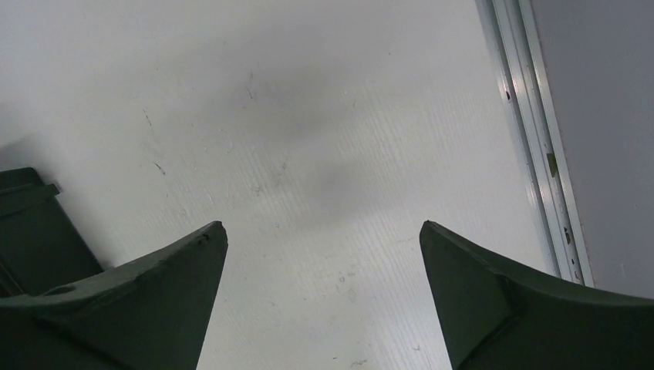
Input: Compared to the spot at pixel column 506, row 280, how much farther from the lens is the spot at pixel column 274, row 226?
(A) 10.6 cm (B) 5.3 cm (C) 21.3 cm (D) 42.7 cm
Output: (C) 21.3 cm
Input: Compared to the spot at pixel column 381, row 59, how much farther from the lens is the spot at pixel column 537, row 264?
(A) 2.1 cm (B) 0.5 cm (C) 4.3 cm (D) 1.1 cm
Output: (C) 4.3 cm
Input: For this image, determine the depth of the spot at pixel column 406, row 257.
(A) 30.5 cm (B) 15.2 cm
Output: (A) 30.5 cm
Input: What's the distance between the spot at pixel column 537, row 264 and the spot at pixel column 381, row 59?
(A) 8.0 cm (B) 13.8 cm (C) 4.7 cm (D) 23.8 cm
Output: (D) 23.8 cm
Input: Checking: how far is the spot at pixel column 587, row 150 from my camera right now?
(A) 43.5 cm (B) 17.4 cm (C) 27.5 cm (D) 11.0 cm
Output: (C) 27.5 cm
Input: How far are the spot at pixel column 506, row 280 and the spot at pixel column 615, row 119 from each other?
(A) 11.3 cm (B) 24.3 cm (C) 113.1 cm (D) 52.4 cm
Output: (B) 24.3 cm
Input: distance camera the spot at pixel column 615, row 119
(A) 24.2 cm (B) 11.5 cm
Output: (A) 24.2 cm
